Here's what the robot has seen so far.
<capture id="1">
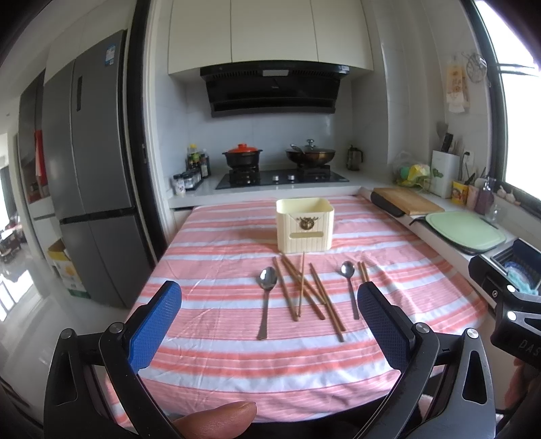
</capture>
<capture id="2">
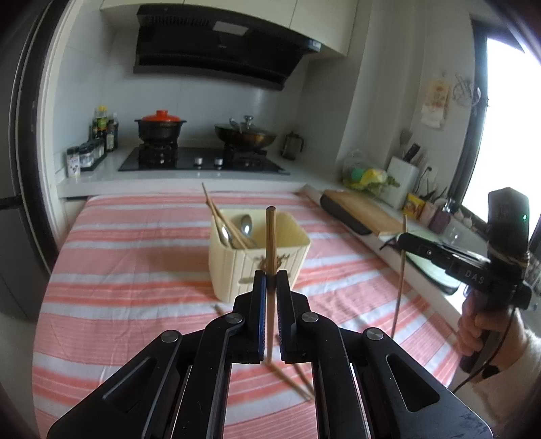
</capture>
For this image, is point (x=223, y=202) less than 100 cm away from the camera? yes
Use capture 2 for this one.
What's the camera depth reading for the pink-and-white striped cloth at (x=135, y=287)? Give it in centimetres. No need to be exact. 31
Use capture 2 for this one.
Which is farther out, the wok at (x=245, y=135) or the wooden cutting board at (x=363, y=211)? wok
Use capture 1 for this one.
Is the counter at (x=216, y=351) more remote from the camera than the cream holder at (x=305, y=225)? no
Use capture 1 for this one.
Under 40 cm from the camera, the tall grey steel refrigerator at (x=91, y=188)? no
